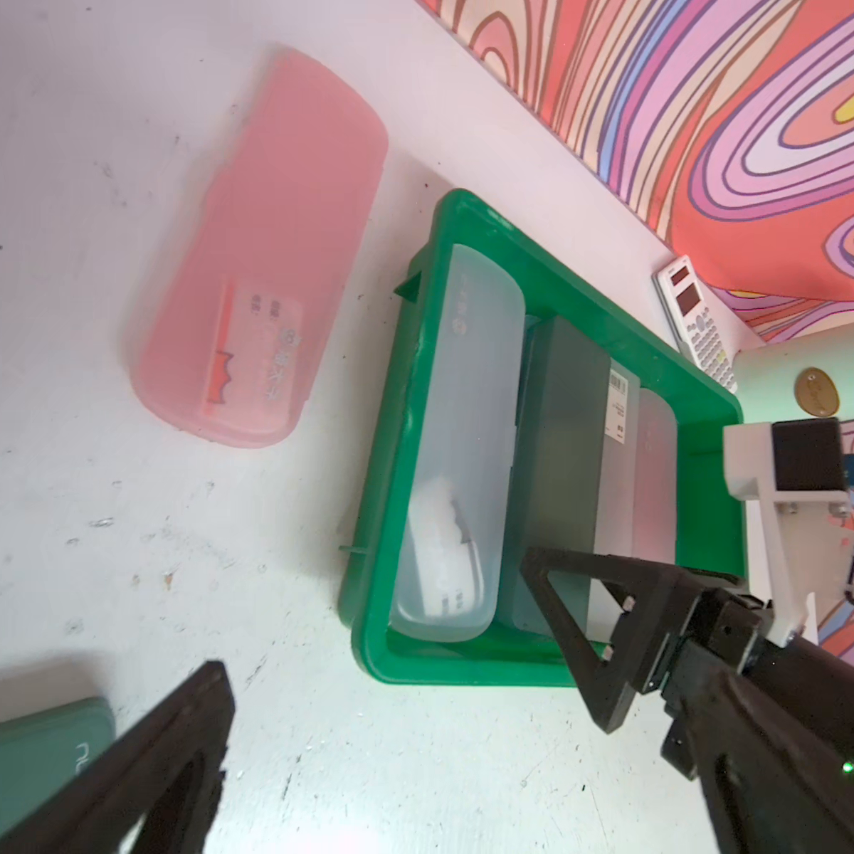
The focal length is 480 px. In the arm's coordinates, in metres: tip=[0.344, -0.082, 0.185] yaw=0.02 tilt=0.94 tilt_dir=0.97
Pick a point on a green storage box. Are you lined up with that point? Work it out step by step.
Green storage box: pixel (507, 656)
Where the gripper would land if it went straight down: (234, 609)
Error right in the image ~ 0.123 m
Error up in the image ~ -0.025 m
Image right, in the arm's axes = (cos(yaw), sin(yaw)) = (cos(0.02), sin(0.02)) = (1.000, 0.020)
Image up, in the arm's axes = (-sin(yaw), cos(yaw)) = (-0.020, 1.000)
Move = error right * image right + error up * image up = 0.123 * (1.000, 0.020) + (-0.025) * (-0.020, 1.000) = (0.123, -0.023) m
Target = tip + move = (0.344, -0.082) + (0.123, -0.023) = (0.467, -0.105) m
Length of the move = sqrt(0.123**2 + (-0.023)**2) = 0.125 m
Lined up (within 0.02 m)? 0.125 >= 0.02, so no
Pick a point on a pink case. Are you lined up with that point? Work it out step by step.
Pink case: pixel (227, 366)
Where the gripper would land if it went straight down: (234, 609)
Error right in the image ~ -0.019 m
Error up in the image ~ 0.104 m
Image right, in the arm's axes = (cos(yaw), sin(yaw)) = (cos(0.02), sin(0.02)) = (1.000, 0.020)
Image up, in the arm's axes = (-sin(yaw), cos(yaw)) = (-0.020, 1.000)
Move = error right * image right + error up * image up = -0.019 * (1.000, 0.020) + 0.104 * (-0.020, 1.000) = (-0.021, 0.104) m
Target = tip + move = (0.344, -0.082) + (-0.021, 0.104) = (0.323, 0.022) m
Length of the move = sqrt((-0.021)**2 + 0.104**2) = 0.106 m
Lined up (within 0.02 m)? 0.106 >= 0.02, so no
